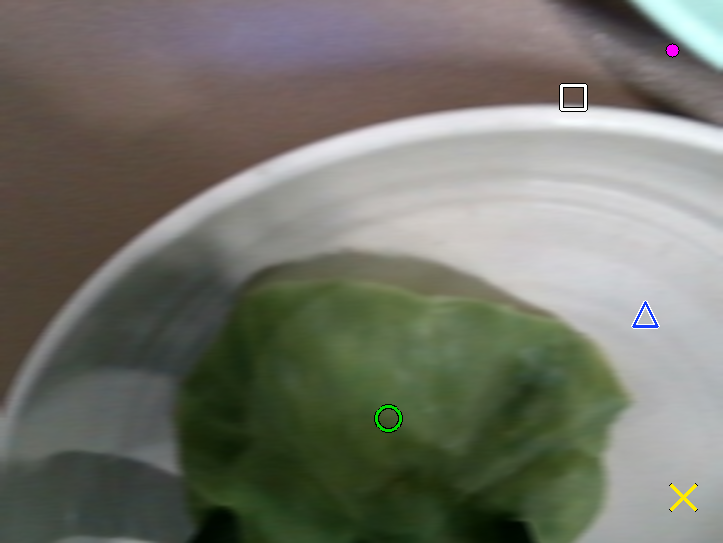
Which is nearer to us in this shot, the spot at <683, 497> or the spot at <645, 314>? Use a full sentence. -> Of the two, the spot at <683, 497> and the spot at <645, 314>, the one nearest the camera is the spot at <645, 314>.
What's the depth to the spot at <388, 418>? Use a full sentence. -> The picture puts the spot at <388, 418> at a depth of 11.7 cm.
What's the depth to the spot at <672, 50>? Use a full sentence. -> Seen from the camera, the spot at <672, 50> lies at a depth of 10.5 cm.
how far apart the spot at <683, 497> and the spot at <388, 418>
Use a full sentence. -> The distance from the spot at <683, 497> to the spot at <388, 418> is 8.1 cm.
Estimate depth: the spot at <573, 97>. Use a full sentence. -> Along the camera's viewing axis, the spot at <573, 97> is 10.8 cm out.
